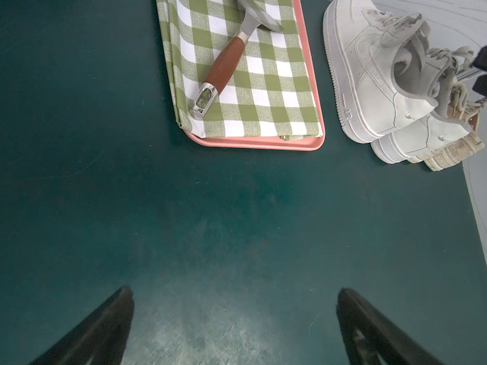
Input: What translation, in inches, carries the fingertip point onto the shoe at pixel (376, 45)? Express it along the camera axes: x forward, y left, z up.
Output: (8.6, -8.1, 9.6)
